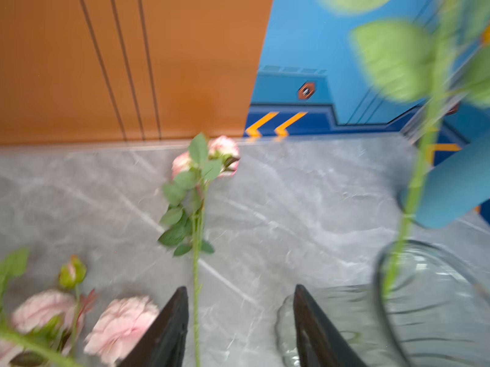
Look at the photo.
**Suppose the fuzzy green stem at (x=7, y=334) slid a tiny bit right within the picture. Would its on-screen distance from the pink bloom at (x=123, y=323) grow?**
No

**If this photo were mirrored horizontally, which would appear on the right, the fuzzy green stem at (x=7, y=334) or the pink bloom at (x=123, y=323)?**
The fuzzy green stem

